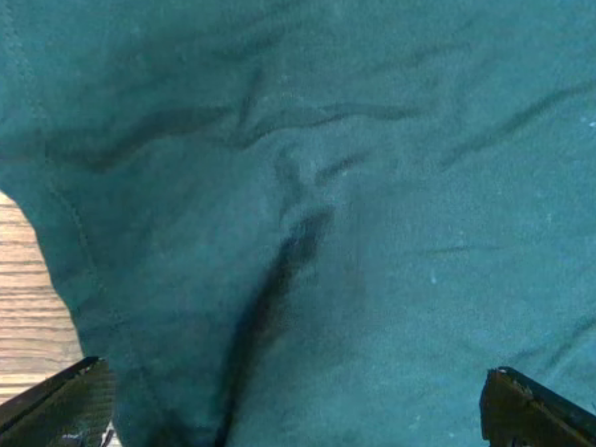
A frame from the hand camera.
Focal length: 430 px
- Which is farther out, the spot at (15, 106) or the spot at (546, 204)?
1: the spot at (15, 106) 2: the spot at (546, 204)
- 2
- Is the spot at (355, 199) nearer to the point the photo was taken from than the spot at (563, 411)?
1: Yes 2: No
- 2
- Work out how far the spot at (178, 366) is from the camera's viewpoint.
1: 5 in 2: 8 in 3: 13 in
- 2
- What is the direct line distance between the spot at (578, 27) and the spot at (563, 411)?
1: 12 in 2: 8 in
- 2
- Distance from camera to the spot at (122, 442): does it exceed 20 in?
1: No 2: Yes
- 1
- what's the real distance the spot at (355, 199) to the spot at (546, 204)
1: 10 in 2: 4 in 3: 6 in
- 2
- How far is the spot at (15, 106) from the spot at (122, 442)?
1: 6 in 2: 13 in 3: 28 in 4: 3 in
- 1
